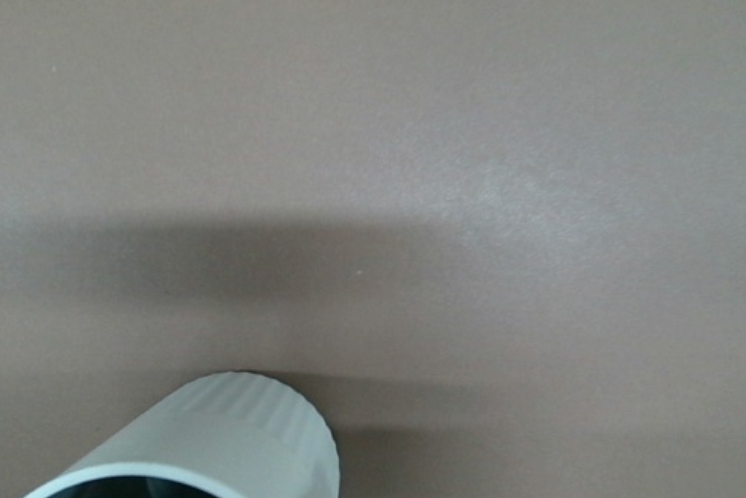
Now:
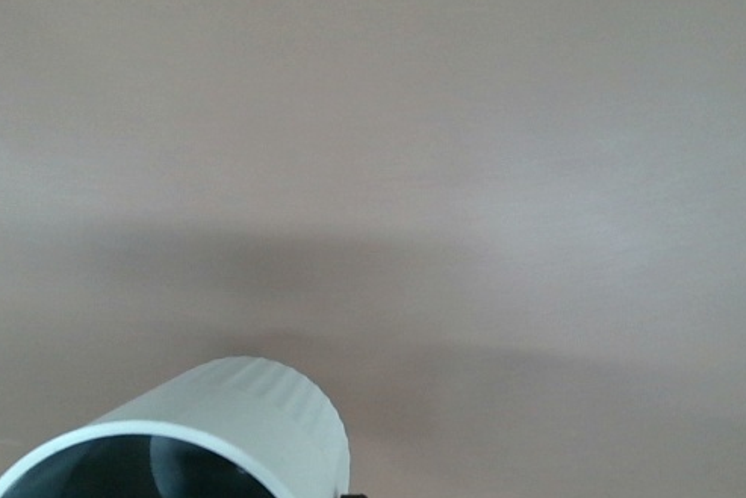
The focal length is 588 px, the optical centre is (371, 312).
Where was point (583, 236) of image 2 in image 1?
[34, 218]
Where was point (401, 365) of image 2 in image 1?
out of view
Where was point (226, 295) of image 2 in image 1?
out of view
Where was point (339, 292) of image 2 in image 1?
out of view
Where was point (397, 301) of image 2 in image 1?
out of view
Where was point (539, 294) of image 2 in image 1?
out of view
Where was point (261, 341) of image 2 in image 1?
out of view
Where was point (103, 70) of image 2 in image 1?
out of view
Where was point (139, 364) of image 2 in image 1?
out of view
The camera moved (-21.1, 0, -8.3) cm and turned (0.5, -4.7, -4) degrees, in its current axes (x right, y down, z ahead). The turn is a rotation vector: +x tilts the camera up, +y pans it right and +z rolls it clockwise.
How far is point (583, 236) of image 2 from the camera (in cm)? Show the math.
In image 1: (34, 218)
Lens distortion: small
With the camera's turn undone = (34, 218) rotated by (-0.5, 4.7, 4) degrees = (102, 206)
Disparity in x = 102 − 583 = -481 px
Pixels from centre = 102 − 371 = -269 px
Depth = (focal length × move right − pixels from centre × move ahead) ÷ disparity = (588 × (-21.1) − (-269) × (-8.3)) ÷ (-481) = (-12406.8 − 2232.7) ÷ (-481) = -14639.5 ÷ (-481) = 30.4 cm
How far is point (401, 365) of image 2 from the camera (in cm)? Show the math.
In image 1: out of view, so can't triangulate
Depth ≈ 32.1 cm
